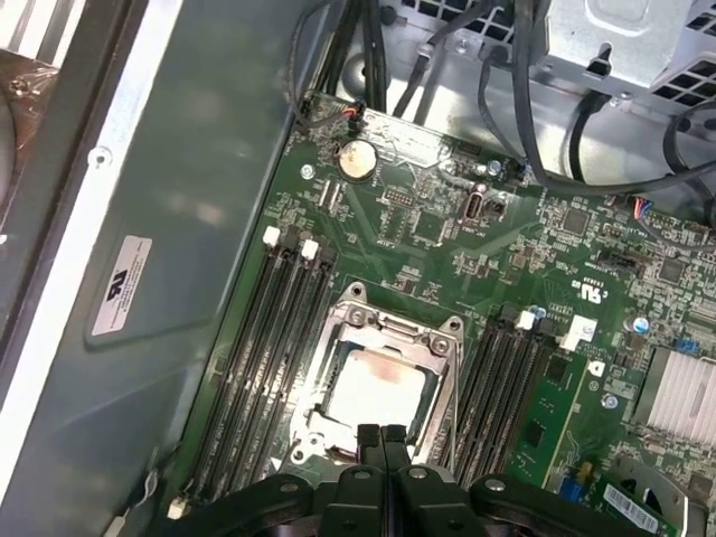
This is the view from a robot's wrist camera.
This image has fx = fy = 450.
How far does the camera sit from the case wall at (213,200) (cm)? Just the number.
17.6
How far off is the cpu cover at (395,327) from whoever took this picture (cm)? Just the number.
23.3
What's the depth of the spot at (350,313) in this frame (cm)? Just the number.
23.4
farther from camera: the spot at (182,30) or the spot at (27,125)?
spot at (27,125)
